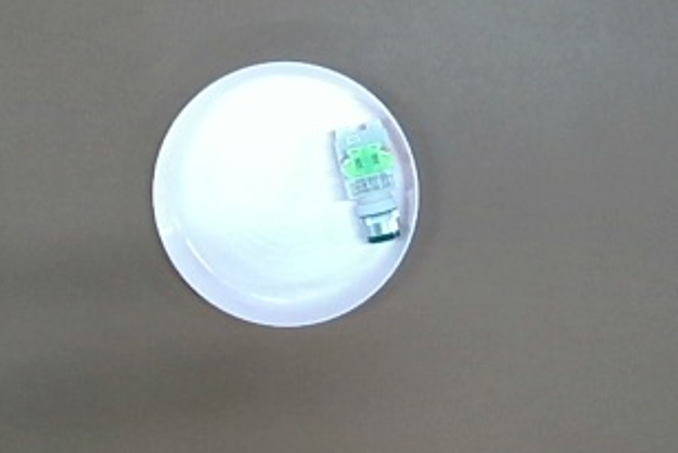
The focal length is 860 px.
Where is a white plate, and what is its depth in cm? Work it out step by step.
Position in the image: (255, 215)
Opposite edges: (153, 194), (416, 194)
Span in the image = 416 - 153 = 263 px
Physical span ~ 18.3 cm
Distance = focal length * physical span / span in the image = 860 * 18.3 / 263 = 59.8 cm
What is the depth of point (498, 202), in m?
0.610
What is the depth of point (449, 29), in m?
0.595
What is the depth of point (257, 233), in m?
0.610
